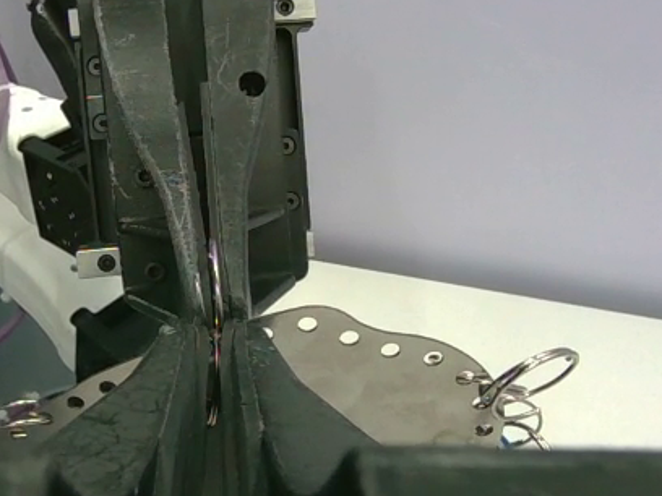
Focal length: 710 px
(1) Quick one: depth of point (88, 354) in cm? Number only.
Solution: 40
(2) What is the depth value of point (472, 407) in cm? Number only.
Solution: 15
(3) Could you check if point (224, 232) is closer to the camera than 6.7 cm? Return a boolean.
Solution: False
(4) Depth reading at point (578, 297) in cm? Number only.
Solution: 73
